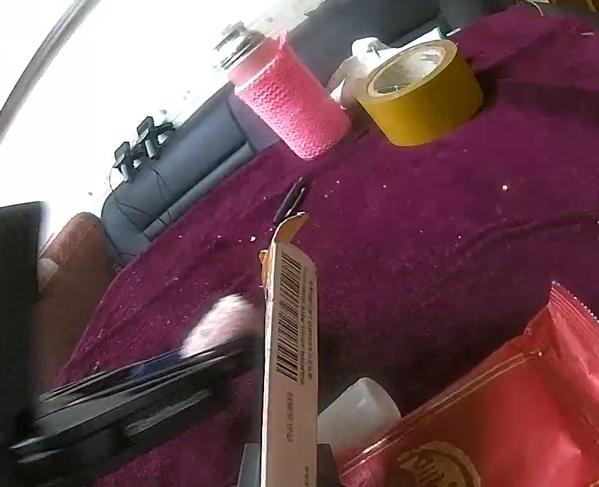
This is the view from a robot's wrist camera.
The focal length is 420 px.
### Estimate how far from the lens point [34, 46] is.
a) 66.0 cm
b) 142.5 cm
b

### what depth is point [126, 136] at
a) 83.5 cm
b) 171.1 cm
b

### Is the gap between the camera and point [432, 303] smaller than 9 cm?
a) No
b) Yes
a

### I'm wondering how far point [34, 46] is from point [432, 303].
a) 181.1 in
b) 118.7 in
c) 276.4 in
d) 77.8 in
d

